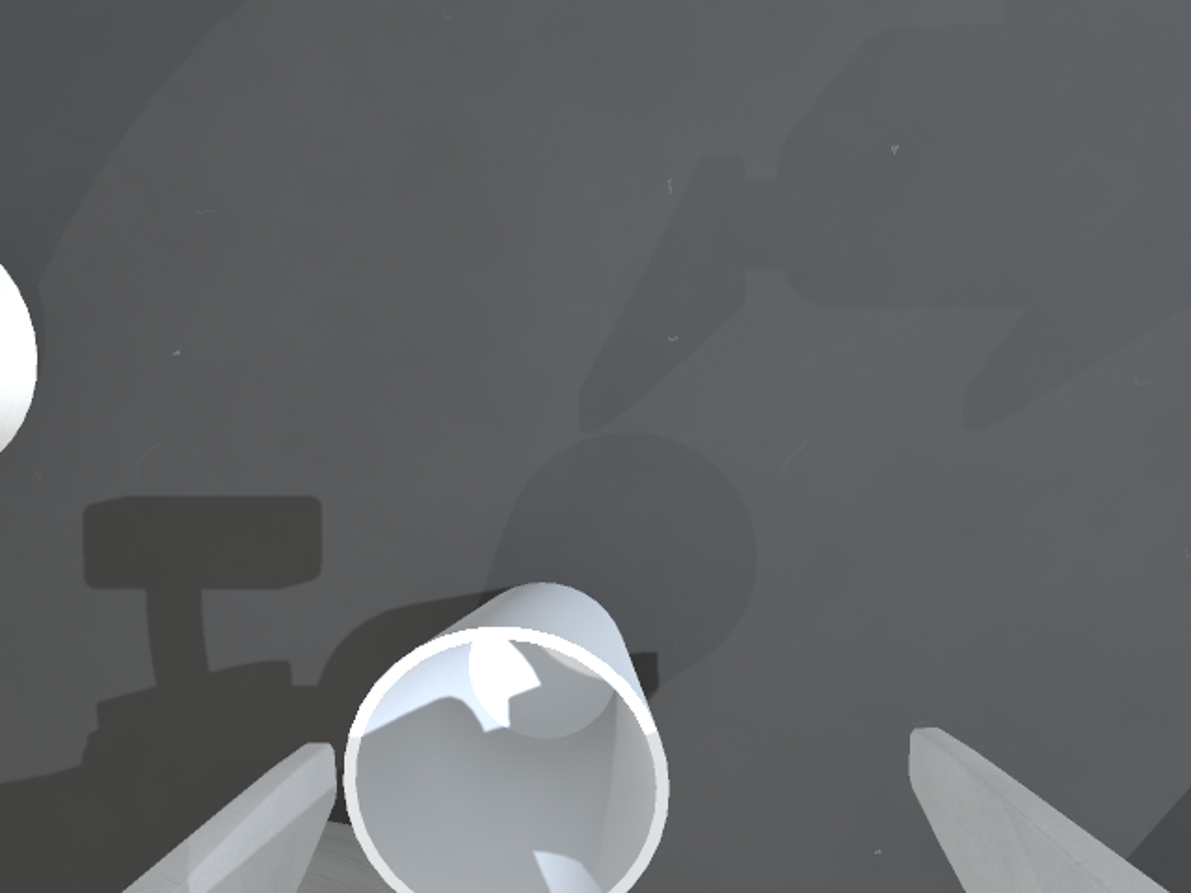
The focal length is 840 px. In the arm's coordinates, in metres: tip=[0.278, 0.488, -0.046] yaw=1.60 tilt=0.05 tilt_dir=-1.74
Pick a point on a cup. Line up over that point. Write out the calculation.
Cup: at (510, 756)
Where the gripper would land: (625, 682)
Offset right in the image ≈ -0.039 m
Offset up in the image ≈ -0.050 m
Image right, in the arm's axes = (cos(yaw), sin(yaw)) = (cos(1.60), sin(1.60)) = (-0.029, 1.000)
Image up, in the arm's axes = (-sin(yaw), cos(yaw)) = (-1.000, -0.029)
Move = offset right × image right + offset up × image up = -0.039 × (-0.029, 1.000) + (-0.050) × (-1.000, -0.029) = (0.051, -0.038) m
New position = tip + move = (0.278, 0.488) + (0.051, -0.038) = (0.329, 0.450) m
Length of the move = √(0.051² + (-0.038)²) = 0.064 m
Lined up already (within 0.02 m)? 0.064 ≥ 0.02, so no
